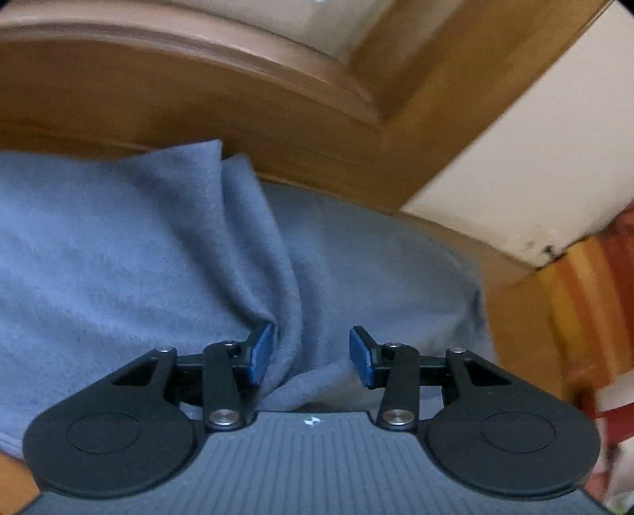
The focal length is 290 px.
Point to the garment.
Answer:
(118, 258)

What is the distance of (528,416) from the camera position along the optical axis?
0.047 meters

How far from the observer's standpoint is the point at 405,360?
0.086 meters

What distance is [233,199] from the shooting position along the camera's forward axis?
0.587ft

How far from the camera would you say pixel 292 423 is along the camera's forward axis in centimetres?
5.7

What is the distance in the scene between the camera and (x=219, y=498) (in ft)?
0.116

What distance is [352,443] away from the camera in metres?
0.049

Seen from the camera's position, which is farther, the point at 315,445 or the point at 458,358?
the point at 458,358

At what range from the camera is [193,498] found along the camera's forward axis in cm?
3.4

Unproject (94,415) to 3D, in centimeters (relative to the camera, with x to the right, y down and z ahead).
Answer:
(-4.9, 3.3, 4.7)

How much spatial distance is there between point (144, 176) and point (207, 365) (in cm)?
13.2

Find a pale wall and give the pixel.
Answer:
[515,150]

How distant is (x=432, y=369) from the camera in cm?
8.4

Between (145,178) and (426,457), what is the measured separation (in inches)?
7.36

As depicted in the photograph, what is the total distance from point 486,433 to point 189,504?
5.7 centimetres

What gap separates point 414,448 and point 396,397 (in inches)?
0.77

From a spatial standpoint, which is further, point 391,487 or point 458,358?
point 458,358

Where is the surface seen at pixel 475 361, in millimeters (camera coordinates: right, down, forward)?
(51, 29, 79)
